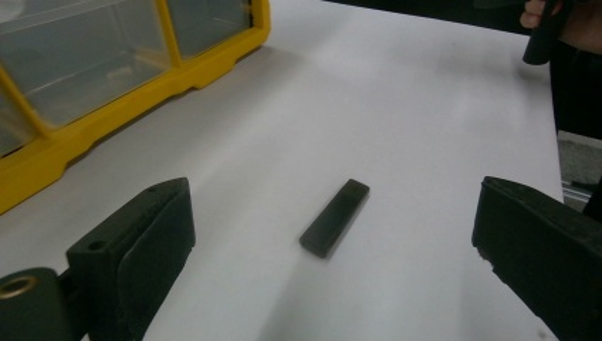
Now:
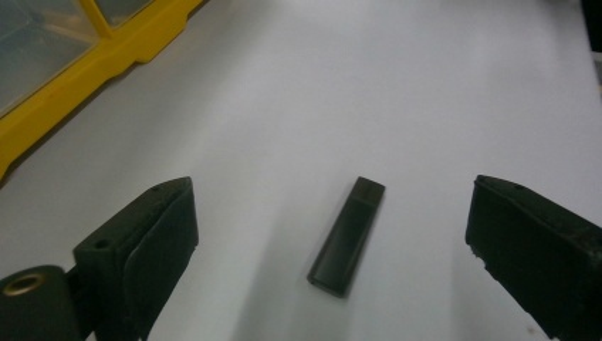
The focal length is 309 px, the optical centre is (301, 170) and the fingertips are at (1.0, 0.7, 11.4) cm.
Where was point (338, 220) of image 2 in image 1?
[330, 204]
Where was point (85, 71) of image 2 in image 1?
[157, 87]
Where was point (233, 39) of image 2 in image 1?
[268, 79]
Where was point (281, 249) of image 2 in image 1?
[283, 221]
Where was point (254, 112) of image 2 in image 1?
[275, 130]
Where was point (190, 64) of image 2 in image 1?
[232, 93]
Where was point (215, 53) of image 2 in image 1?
[252, 87]
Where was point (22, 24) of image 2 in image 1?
[119, 54]
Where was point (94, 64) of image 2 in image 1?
[165, 83]
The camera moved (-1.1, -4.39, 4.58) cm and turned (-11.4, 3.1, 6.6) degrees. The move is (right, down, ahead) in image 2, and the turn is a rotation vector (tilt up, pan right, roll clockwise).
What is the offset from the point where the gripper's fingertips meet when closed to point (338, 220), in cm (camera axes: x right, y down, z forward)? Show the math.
Same point in image 1: (330, 204)
Lens distortion: small
With the camera's turn undone = (330, 204) rotated by (11.4, -3.1, -6.6) degrees = (313, 140)
Parallax in y = 140 − 220 = -80 px
Pixels from centre = 140 − 170 = -30 px
Depth = (focal length × move down − pixels from centre × move ahead) / parallax = (309 × (-4.39) − (-30) × 4.58) / (-80) = (-1356.51 − (-137.4)) / (-80) = -1219.11 / (-80) = 15.2 cm
Right of the camera = (x − centre x) × depth / focal length = (338 − 301) × 15.2 / 309 = 1.8 cm
Down from the camera = (y − centre y) × depth / focal length = (220 − 170) × 15.2 / 309 = 2.5 cm
Offset = (right, down, depth) − fingertips = (1.8, 2.5, 15.2) − (1.0, 0.7, 11.4) = (0.8, 1.8, 3.8) cm
Between the fingers? no
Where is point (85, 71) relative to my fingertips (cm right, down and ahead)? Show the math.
Same point in image 1: (157, 87)
Lens distortion: small
With the camera's turn undone = (157, 87) rotated by (11.4, -3.1, -6.6) degrees = (111, 34)
Parallax in y = 34 − 71 = -37 px
Pixels from centre = 34 − 170 = -136 px
Depth = (focal length × move down − pixels from centre × move ahead) / parallax = (309 × (-4.39) − (-136) × 4.58) / (-37) = (-1356.51 − (-622.88)) / (-37) = -733.63 / (-37) = 19.8 cm
Right of the camera = (x − centre x) × depth / focal length = (85 − 301) × 19.8 / 309 = -13.8 cm
Down from the camera = (y − centre y) × depth / focal length = (71 − 170) × 19.8 / 309 = -6.3 cm
Offset = (right, down, depth) − fingertips = (-13.8, -6.3, 19.8) − (1.0, 0.7, 11.4) = (-14.8, -7.0, 8.4) cm
Between the fingers? no
